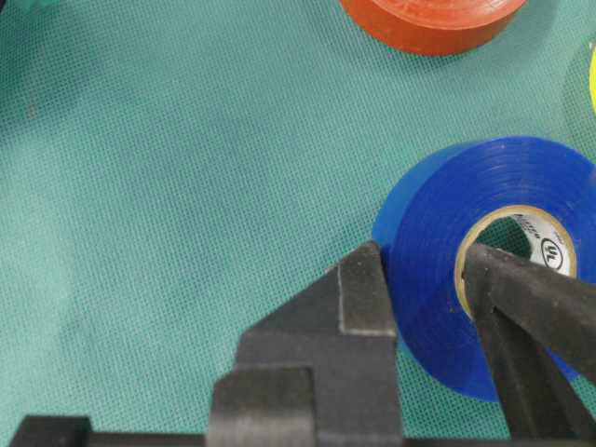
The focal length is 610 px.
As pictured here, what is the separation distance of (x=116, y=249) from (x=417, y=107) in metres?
0.113

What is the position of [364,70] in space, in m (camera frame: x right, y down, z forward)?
(0.025, -0.057, 0.213)

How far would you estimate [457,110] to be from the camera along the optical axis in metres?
0.212

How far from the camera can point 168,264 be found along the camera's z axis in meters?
0.199

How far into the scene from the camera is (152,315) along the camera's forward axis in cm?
19.6

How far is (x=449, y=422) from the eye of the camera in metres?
0.196

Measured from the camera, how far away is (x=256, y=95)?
209 mm

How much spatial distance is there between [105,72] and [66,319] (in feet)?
0.277

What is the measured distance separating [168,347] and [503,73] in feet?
0.493

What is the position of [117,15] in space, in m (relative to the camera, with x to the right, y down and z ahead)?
(-0.061, -0.076, 0.211)

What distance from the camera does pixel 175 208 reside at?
20.2cm

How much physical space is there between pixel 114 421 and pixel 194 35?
0.132 metres

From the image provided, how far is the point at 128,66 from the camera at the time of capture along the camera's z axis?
20.8 centimetres

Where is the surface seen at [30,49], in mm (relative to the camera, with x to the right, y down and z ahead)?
(-90, -62, 207)

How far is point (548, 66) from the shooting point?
0.217 metres

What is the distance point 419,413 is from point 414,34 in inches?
4.91

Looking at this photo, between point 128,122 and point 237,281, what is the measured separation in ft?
0.215

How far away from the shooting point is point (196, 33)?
21.1 cm
